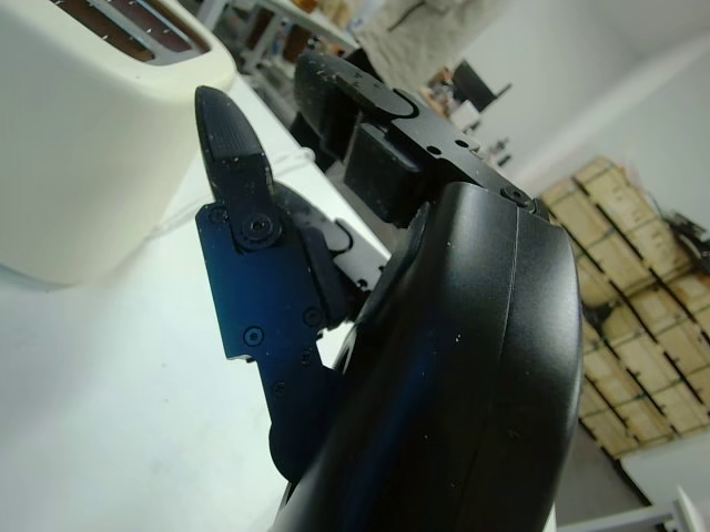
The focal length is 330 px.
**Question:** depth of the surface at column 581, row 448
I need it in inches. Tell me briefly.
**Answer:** The estimated depth of the surface at column 581, row 448 from the camera is 105.1 in.

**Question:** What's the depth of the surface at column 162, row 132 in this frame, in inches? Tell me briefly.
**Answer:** The range from the camera to the surface at column 162, row 132 is 6.5 in.

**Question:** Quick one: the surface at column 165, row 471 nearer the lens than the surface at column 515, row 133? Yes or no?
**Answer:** Yes.

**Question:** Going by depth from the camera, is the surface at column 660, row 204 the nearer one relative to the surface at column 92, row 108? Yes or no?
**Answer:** No.

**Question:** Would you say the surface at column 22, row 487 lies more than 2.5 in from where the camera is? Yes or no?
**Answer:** Yes.

